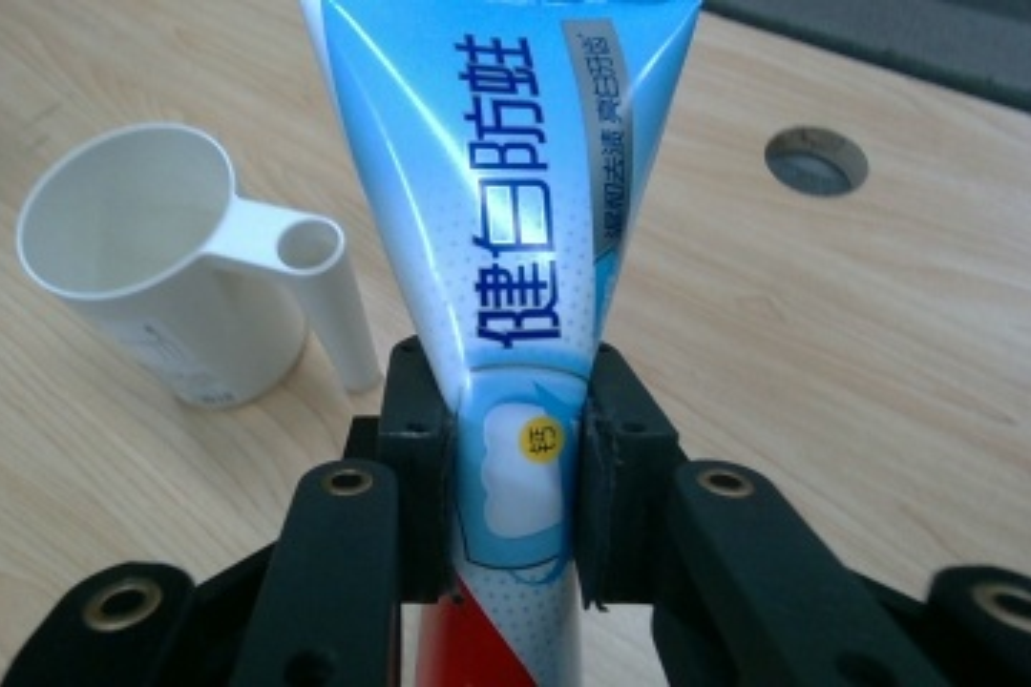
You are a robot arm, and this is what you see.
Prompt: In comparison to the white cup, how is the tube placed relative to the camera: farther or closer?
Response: closer

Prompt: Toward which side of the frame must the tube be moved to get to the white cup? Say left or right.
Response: left

